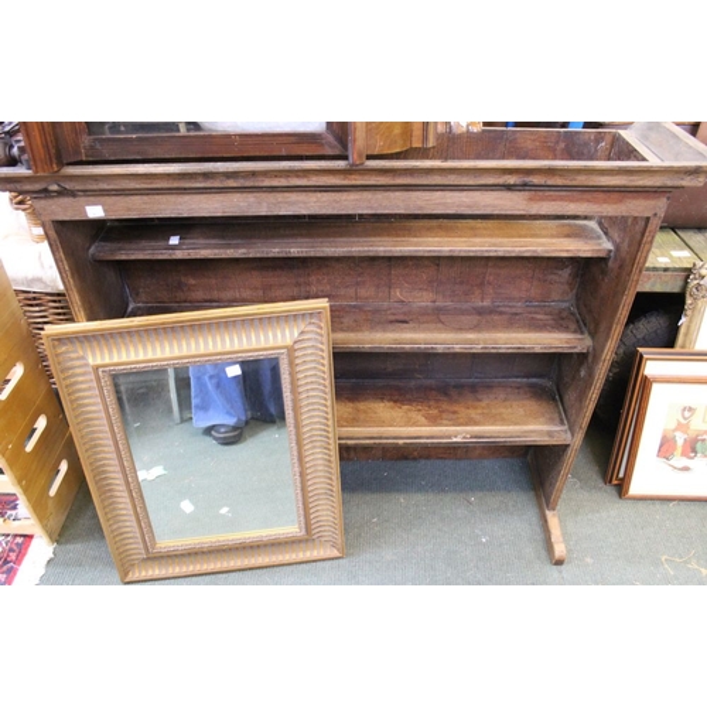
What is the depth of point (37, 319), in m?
2.06
